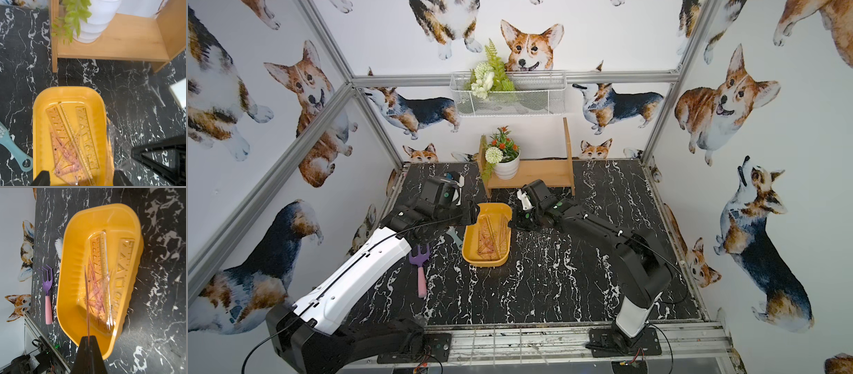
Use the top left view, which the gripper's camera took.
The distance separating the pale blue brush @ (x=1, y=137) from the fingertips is 0.259m.
